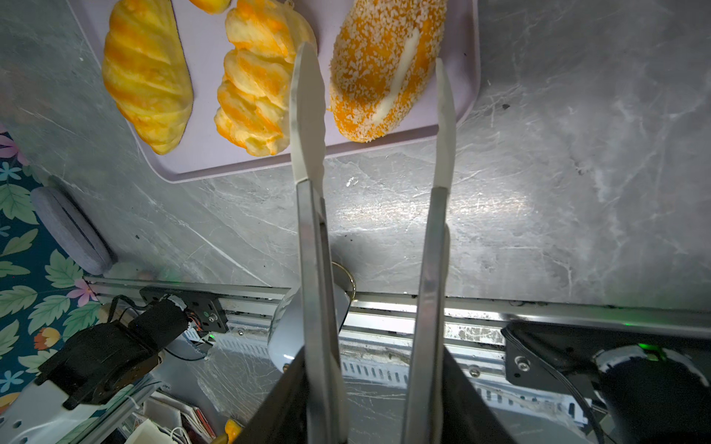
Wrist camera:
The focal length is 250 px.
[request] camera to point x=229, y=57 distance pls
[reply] 0.184 metres from the camera.
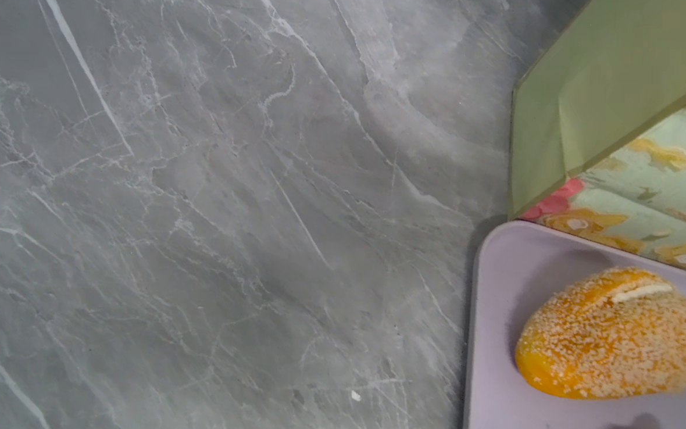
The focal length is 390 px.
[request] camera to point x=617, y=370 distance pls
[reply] 0.187 metres from the camera.
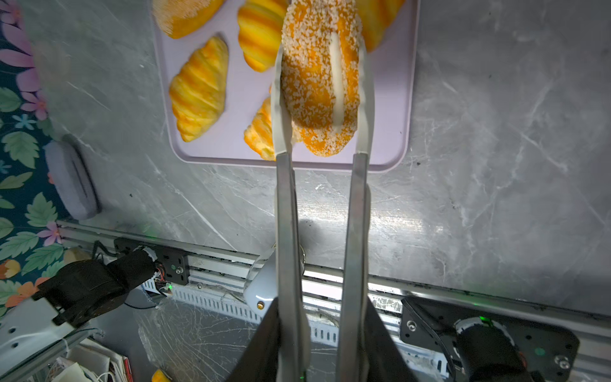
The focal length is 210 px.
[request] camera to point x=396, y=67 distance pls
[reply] 0.256 metres from the camera.
